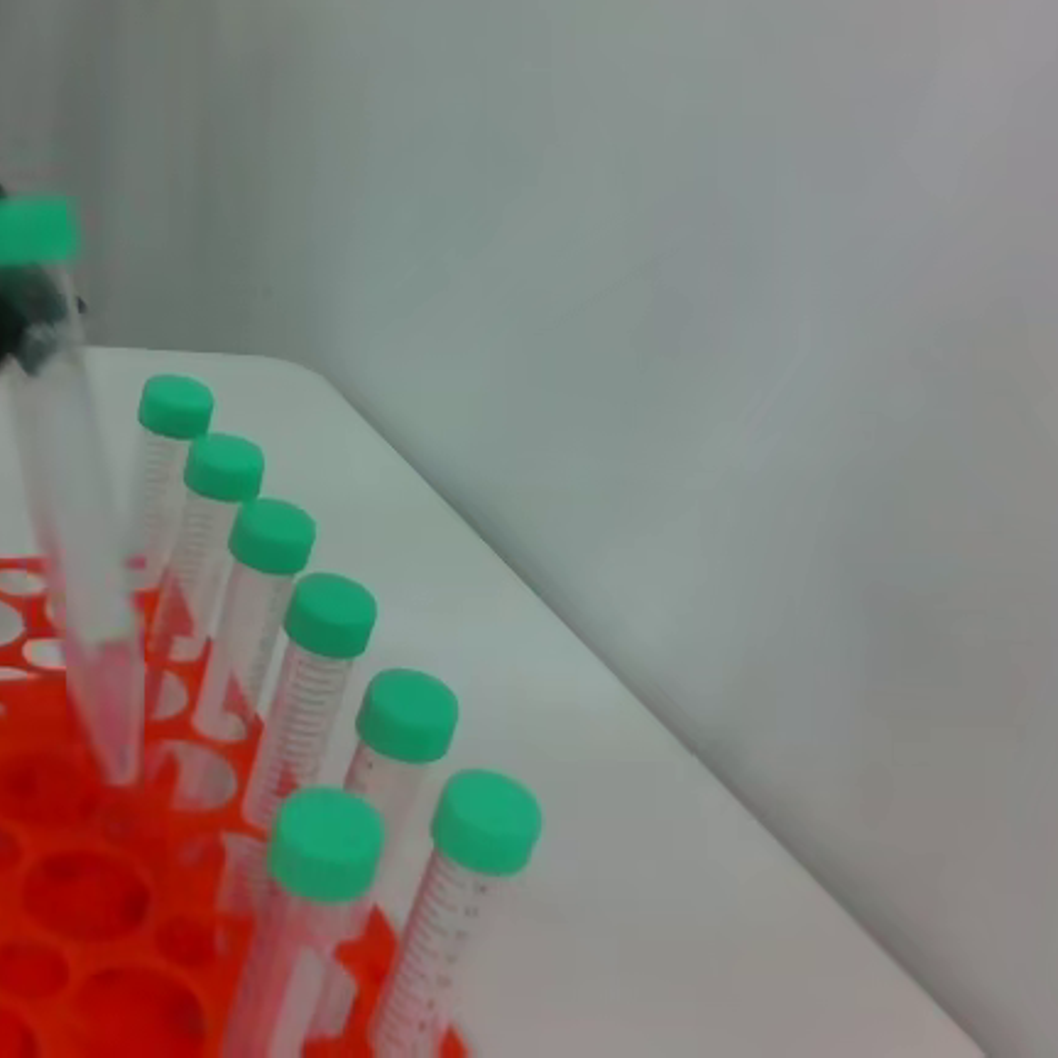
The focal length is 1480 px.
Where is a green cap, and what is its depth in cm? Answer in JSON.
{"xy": [326, 838], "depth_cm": 26.1}
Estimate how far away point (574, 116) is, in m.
0.600
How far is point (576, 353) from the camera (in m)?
0.600
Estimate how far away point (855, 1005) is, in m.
0.434
